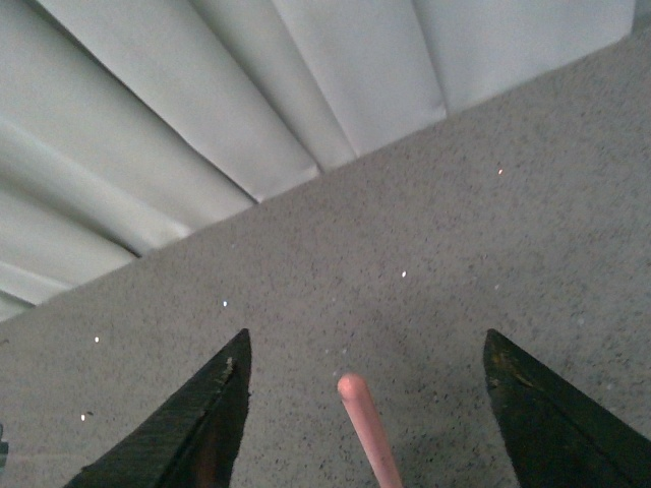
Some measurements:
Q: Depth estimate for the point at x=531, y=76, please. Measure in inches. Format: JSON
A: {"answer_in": 14.7}
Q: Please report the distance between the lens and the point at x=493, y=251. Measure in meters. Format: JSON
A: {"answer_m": 0.318}
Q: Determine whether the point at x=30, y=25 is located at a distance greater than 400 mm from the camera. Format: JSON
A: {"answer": false}
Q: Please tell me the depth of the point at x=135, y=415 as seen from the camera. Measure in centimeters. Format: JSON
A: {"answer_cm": 40.4}
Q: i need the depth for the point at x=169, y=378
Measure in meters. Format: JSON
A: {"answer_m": 0.406}
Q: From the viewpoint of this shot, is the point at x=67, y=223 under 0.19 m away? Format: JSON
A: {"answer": false}
